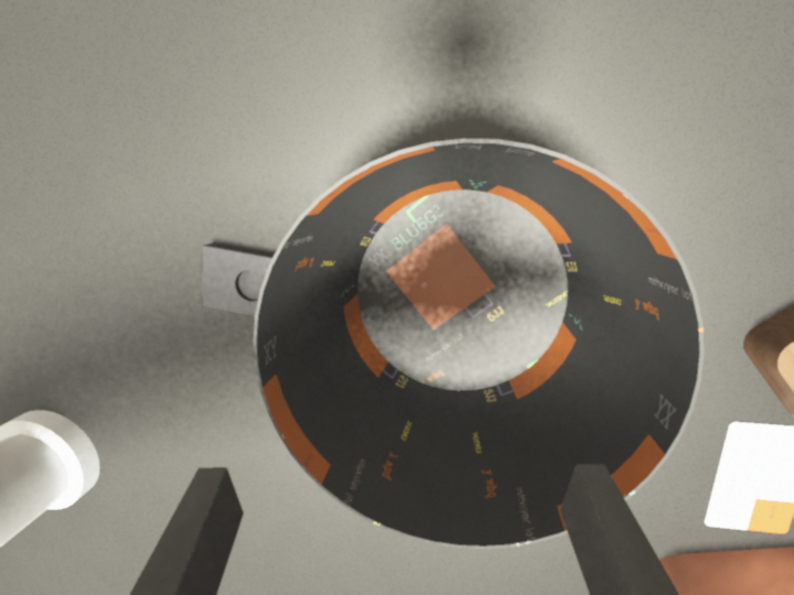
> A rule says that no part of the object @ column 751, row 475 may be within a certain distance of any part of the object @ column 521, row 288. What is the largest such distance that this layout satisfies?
129 mm
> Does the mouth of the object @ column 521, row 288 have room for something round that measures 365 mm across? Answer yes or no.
no
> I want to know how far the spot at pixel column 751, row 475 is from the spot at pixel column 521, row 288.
211 mm
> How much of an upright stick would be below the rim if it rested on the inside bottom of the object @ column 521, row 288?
116 mm
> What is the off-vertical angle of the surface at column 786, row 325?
0°
